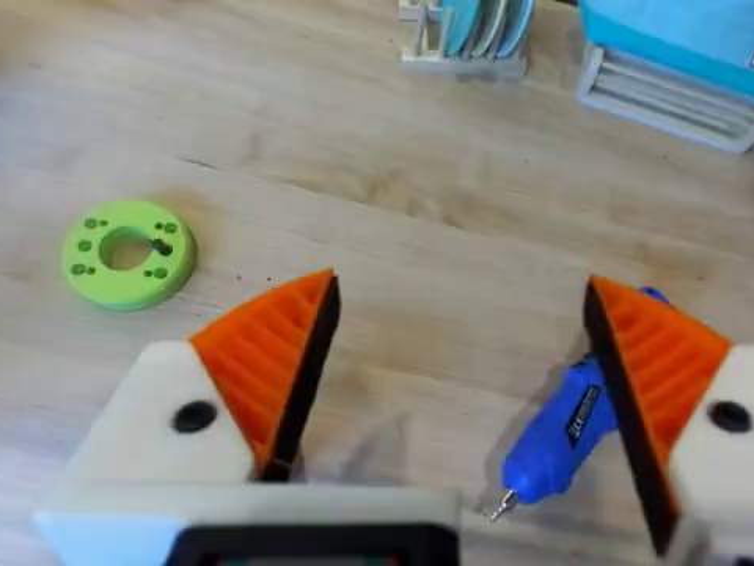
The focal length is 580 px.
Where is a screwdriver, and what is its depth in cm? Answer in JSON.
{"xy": [574, 422], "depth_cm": 40.8}
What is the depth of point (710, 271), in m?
0.530
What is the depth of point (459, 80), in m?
0.576
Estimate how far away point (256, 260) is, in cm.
46.6
